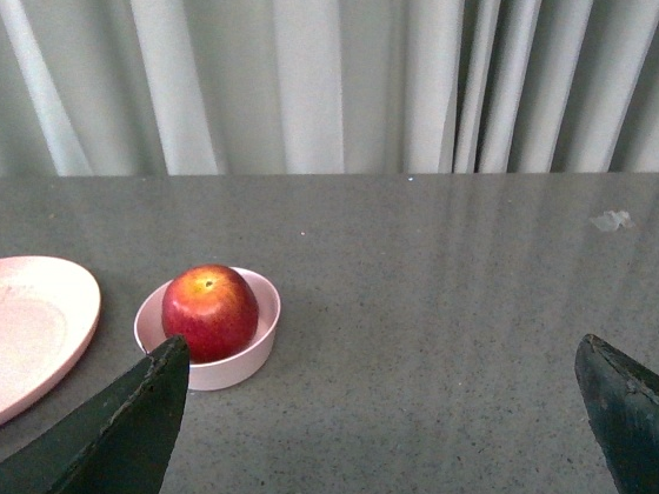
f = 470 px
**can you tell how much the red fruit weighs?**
No, the photo can't show its weight.

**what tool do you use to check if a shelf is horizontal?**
a spirit level

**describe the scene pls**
A grey speckled tabletop with a red fruit in a small pink bowl, a pale pink dish at the left edge, pale curtains behind and dark gripper fingers in the lower corners.

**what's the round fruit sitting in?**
It's sitting in a small pink bowl.

**what depth is the bowl near (x=235, y=365) at
Report lengths in cm. Return JSON.**
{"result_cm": 36}

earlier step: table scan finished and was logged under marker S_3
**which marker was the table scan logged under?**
S_3

**Estimate depth: the apple near (x=211, y=312). Report lengths in cm. Return JSON.**
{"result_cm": 36}

**How much deeper does the spot at pixel (x=350, y=65) sit in the image than the spot at pixel (x=150, y=335) in cm? Return JSON.**
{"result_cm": 23}

